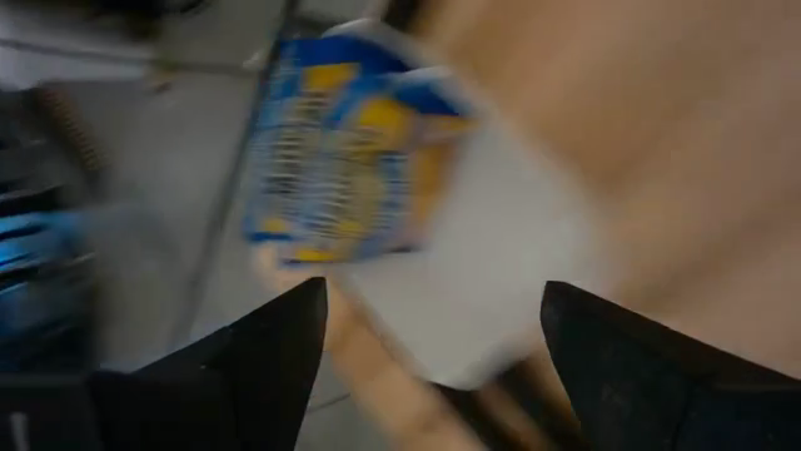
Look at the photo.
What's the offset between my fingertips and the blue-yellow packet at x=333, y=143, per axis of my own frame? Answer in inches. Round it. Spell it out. Left two inches, up one inch and forward five inches.
